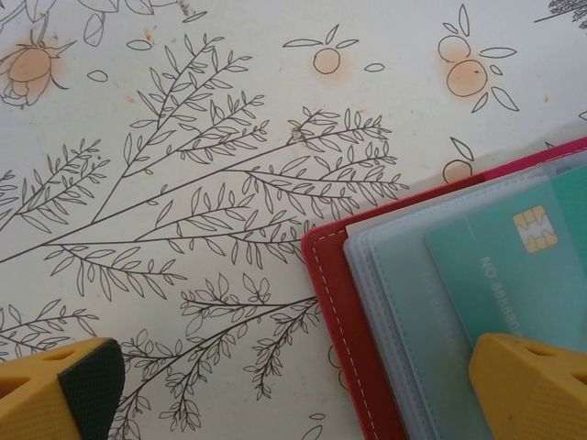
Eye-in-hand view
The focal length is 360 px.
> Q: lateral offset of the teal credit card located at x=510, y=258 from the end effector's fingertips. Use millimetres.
56 millimetres to the right
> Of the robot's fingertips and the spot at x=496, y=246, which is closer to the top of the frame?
the spot at x=496, y=246
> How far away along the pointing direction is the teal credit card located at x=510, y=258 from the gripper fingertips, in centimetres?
1.2 centimetres
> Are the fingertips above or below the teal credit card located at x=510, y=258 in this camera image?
below
